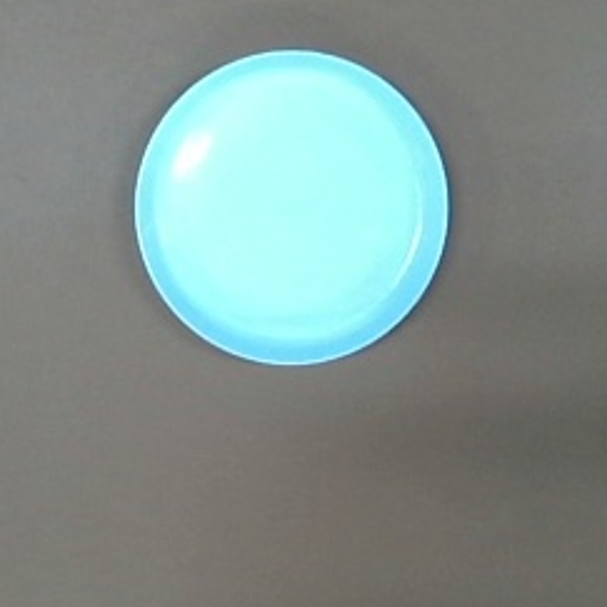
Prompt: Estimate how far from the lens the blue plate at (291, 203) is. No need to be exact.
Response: 59 centimetres

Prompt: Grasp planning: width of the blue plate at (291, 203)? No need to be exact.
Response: 19 centimetres

